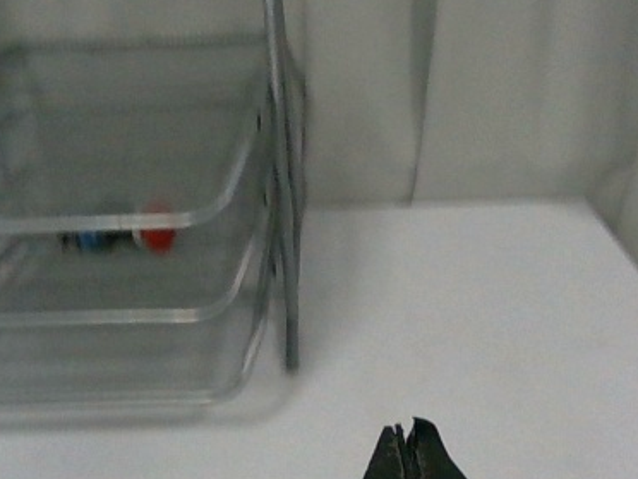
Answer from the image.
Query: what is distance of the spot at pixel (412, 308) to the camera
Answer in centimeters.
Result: Depth: 58.4 cm.
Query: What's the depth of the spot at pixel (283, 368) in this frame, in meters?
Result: It's 0.518 m away.
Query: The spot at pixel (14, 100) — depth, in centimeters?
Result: About 66.7 cm from the camera.
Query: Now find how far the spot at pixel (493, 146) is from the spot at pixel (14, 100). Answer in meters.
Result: Straight line: 0.479 m.
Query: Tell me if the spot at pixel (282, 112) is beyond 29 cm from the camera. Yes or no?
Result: Yes
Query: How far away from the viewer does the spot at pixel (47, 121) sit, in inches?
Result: Looks like 26.7 in.
